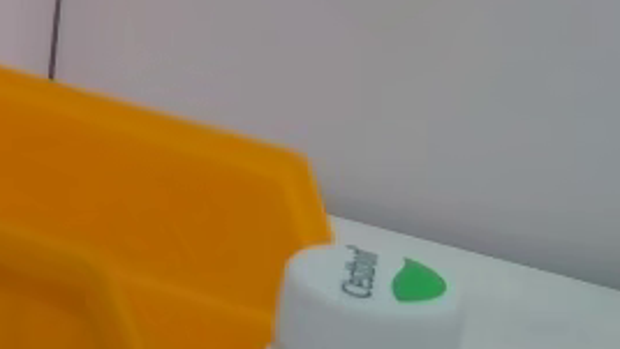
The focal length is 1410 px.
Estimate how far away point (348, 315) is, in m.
0.223
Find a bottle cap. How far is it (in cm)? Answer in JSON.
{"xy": [368, 329], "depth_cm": 22.4}
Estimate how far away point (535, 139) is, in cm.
82.8
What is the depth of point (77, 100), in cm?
51.2
